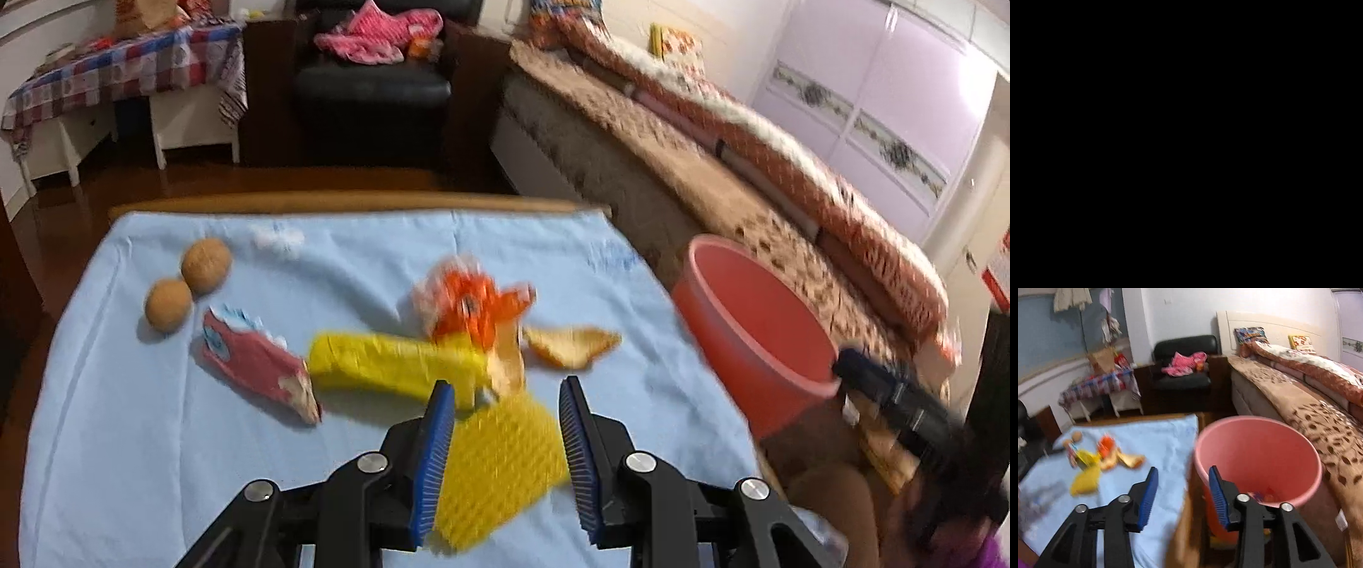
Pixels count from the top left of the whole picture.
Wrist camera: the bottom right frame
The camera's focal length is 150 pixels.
**How far does the pink bin at (1256, 459) lie from the point of view of this shot (m)? Number only.**
0.321

**Based on this photo, what's the distance between the pink bin at (1256, 459) and the spot at pixel (1296, 400) (m)? Number only.**
0.279

**which one is more distant the spot at pixel (1146, 374) or the spot at pixel (1277, 413)**
spot at pixel (1146, 374)

**Camera-to-spot at pixel (1270, 383) range (m)? Number only.**
0.598

